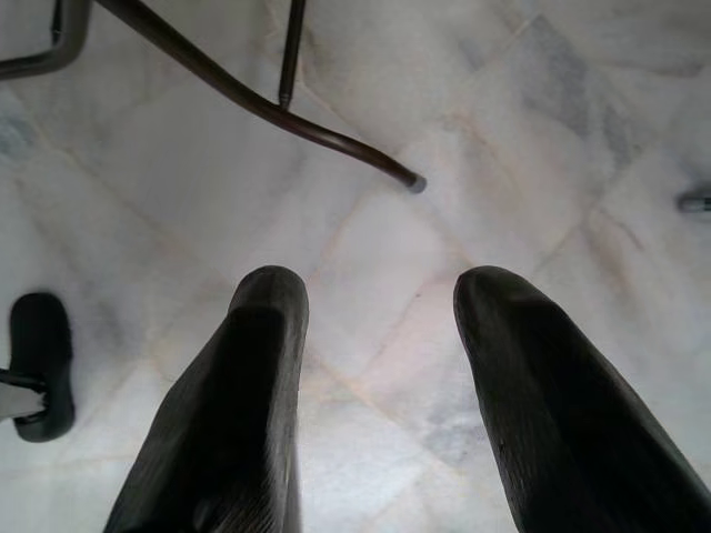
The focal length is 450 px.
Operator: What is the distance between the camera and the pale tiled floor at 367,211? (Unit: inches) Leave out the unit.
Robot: 25.6
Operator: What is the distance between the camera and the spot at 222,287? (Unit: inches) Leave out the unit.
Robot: 25.1
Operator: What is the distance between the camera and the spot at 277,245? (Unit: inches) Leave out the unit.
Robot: 25.3
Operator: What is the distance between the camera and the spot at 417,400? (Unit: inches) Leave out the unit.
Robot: 25.9
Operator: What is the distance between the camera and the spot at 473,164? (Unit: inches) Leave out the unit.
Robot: 26.0
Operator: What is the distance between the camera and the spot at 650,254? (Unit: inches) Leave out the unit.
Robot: 26.8
